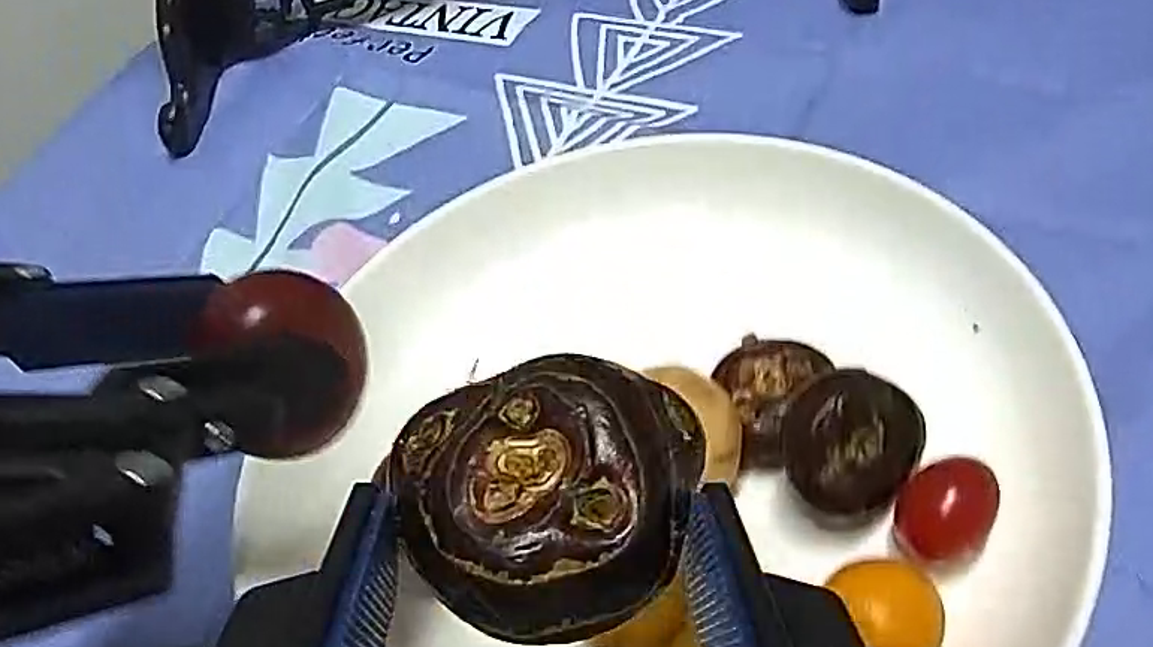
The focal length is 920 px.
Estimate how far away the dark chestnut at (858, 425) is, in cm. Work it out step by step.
True span ≈ 3.9 cm
Edges: (806, 502), (889, 381)
Apparent span = √((889 − 806)² + (502 − 381)²) = 147 px
Distance from the camera = focal length × true span / apparent span = 920 × 3.9 / 147 = 24.4 cm
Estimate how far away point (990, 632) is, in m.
0.20
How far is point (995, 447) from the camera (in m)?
0.24
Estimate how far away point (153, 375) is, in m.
0.14
